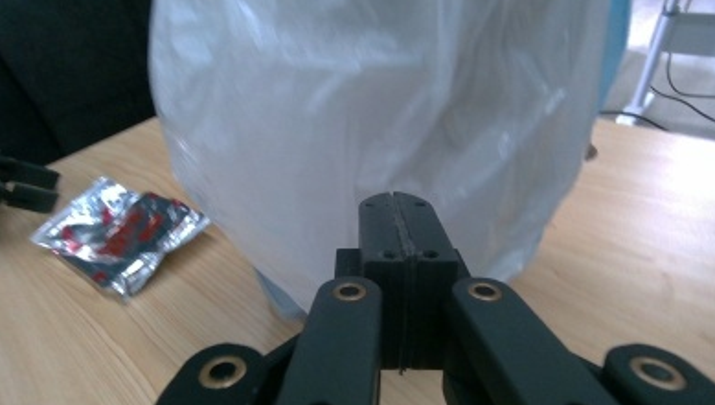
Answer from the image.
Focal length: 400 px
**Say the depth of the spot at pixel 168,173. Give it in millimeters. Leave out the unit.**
481

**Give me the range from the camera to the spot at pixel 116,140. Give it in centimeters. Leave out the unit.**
57.2

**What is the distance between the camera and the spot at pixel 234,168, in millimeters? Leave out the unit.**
163

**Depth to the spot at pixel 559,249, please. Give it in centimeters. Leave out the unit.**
32.0

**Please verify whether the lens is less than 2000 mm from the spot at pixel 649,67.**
yes

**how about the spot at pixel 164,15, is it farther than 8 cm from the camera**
yes

